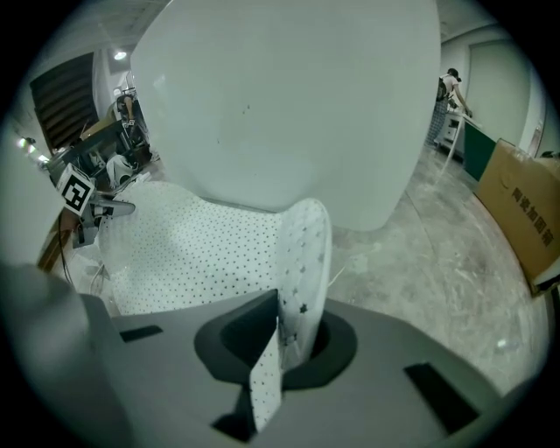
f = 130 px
Let me know the depth of the spot at pixel (353, 190). A rough figure will do.
8 inches

i need the depth for the spot at pixel (254, 143)
A rough figure will do.
8 inches

For this image, determine the depth of the spot at pixel (285, 151). A rough figure will do.
8 inches

What's the camera's distance to the spot at pixel (348, 186)? A rough figure will do.
8 inches

Estimate the camera's range to the spot at pixel (308, 166). A rough figure will do.
8 inches

If I drew a straight line from the spot at pixel (254, 143) to the spot at pixel (348, 186), how long would it be? A rough figure will do.
7 inches

How much distance separates the camera from the spot at pixel (251, 139)? A rough figure will do.
8 inches

